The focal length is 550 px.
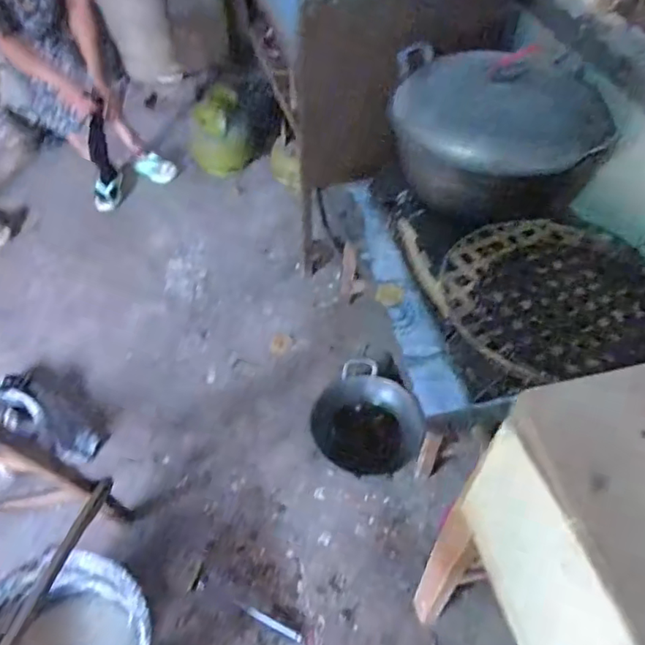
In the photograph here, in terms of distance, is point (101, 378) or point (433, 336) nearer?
point (433, 336)

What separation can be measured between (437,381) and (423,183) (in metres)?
0.430

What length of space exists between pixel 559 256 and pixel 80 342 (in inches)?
62.64

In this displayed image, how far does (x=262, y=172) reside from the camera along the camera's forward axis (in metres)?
2.430

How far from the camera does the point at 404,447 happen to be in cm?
152.6

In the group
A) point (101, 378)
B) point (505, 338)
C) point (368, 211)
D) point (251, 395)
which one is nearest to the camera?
point (505, 338)

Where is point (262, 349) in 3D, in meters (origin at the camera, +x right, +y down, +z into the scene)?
(-0.196, 0.088, 1.816)

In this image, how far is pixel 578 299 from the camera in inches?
44.71

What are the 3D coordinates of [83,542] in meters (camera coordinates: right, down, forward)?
(-0.597, 0.548, 1.377)

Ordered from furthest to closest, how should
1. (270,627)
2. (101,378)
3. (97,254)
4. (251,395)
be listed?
(97,254)
(101,378)
(251,395)
(270,627)

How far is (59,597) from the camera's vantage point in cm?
130.4

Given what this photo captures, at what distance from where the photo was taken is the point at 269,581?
1.388 meters

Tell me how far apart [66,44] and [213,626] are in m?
1.779

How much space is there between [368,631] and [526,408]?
0.956 m

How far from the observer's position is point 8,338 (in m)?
1.944

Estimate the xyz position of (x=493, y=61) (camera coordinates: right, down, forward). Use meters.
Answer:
(0.389, -0.595, 1.257)

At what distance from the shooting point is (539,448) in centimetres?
58.3

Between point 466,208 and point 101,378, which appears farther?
point 101,378

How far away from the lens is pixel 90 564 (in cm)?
123.2

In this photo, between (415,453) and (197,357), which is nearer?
(415,453)

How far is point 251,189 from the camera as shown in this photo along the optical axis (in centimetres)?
246.3

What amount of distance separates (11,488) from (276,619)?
802 mm

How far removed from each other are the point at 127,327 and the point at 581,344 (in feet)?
4.917
